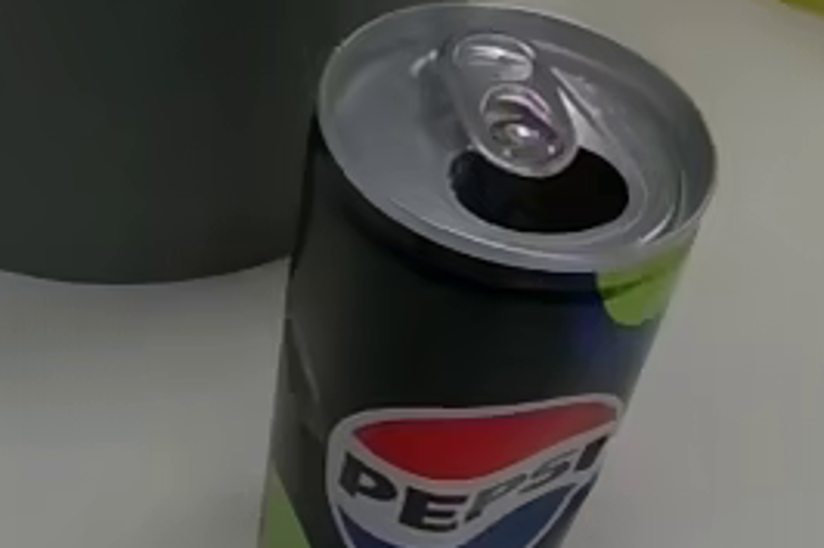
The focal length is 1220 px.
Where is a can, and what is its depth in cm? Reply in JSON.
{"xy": [478, 264], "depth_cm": 14.1}
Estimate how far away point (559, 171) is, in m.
0.155
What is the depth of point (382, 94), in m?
0.156
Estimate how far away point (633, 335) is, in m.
0.158
